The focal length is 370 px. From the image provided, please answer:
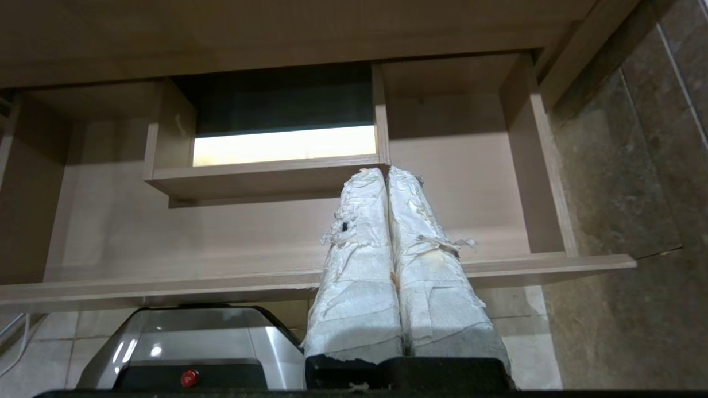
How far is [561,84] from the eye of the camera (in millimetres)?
679

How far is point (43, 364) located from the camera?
2.800ft

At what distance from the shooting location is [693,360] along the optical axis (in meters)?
0.47

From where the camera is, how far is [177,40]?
52.9 cm

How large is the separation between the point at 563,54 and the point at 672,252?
33.8 cm

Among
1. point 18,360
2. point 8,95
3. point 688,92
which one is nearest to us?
point 688,92

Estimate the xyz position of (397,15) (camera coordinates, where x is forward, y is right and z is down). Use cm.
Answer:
(50.9, 6.0, -25.3)

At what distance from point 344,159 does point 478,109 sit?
326 millimetres

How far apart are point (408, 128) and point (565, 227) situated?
34.0cm

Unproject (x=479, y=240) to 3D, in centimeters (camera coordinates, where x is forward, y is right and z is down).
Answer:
(67.4, 23.1, 7.6)

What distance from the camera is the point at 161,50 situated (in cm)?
54.9

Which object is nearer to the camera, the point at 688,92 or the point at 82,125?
the point at 688,92

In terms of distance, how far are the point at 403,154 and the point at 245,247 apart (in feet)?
1.15

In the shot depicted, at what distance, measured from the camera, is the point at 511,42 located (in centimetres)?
58.0

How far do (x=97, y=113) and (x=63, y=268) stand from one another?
320 mm

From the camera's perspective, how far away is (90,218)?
718 millimetres

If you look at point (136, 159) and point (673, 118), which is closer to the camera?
point (673, 118)

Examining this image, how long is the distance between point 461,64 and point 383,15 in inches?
8.70

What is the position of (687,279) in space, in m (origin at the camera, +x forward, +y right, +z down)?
(0.476, 0.437, 0.106)

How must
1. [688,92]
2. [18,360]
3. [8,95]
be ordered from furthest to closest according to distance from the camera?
[18,360] > [8,95] > [688,92]

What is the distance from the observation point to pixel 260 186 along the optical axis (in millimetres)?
668

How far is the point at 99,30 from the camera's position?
0.50m

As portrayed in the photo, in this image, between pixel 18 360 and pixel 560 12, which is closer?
pixel 560 12
